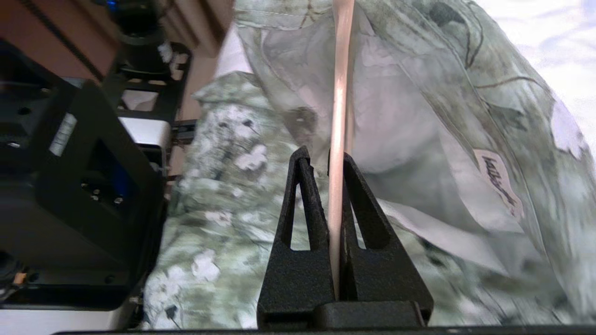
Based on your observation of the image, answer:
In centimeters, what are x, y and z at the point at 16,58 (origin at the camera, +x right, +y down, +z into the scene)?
(-22.5, -8.9, 24.0)

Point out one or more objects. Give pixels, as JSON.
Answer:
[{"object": "collar label", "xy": [500, 186]}]

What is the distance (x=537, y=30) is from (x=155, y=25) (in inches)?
24.35

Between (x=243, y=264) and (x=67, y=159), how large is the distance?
0.693 ft

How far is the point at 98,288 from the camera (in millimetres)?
399

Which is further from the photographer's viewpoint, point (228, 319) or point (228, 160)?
point (228, 160)

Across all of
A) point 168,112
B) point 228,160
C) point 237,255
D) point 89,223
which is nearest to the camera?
point 89,223

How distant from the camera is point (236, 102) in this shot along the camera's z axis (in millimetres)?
516

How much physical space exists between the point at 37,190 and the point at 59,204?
0.029 m

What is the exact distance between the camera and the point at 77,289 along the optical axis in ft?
1.292

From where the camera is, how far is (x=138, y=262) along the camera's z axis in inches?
17.06

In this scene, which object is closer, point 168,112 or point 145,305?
point 145,305

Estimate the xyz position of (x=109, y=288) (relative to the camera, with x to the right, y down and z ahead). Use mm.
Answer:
(-254, 159, 402)

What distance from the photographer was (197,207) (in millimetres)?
433

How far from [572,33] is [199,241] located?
597 millimetres

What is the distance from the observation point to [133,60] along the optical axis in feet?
1.869

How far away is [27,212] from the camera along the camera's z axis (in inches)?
9.69

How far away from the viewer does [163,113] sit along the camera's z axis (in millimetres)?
561
